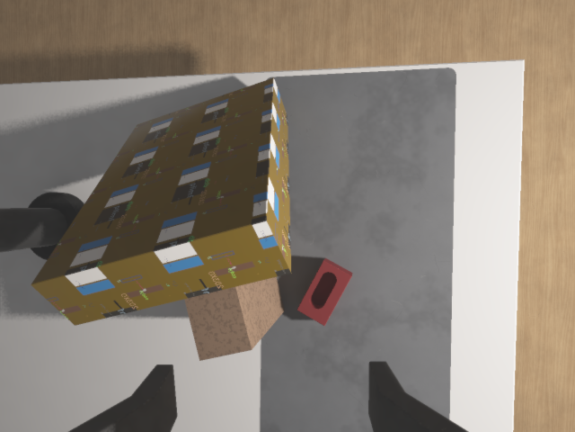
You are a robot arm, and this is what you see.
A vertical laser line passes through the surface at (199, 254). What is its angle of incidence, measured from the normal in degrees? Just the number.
39
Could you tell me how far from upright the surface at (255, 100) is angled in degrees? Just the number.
39
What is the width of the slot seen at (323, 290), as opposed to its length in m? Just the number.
0.02
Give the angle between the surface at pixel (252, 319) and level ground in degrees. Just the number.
90
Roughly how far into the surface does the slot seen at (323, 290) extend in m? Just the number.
0.02
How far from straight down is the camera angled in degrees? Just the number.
11
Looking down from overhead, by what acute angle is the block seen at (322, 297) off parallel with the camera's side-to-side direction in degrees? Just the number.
62
